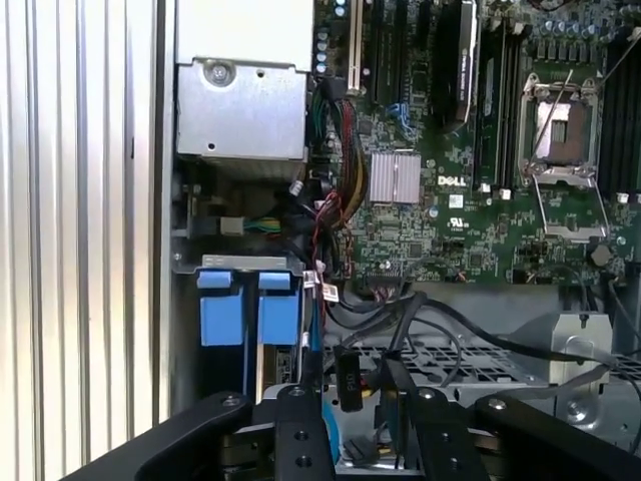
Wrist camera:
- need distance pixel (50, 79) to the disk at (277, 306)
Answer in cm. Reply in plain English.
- roughly 29 centimeters
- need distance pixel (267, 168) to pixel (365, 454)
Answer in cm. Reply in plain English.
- roughly 20 centimeters
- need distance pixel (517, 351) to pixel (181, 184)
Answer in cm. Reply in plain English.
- roughly 28 centimeters
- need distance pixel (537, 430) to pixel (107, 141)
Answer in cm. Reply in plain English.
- roughly 36 centimeters
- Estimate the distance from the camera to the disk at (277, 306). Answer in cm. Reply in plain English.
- Its depth is about 21 centimeters.
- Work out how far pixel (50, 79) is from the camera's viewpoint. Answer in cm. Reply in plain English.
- Close to 33 centimeters.
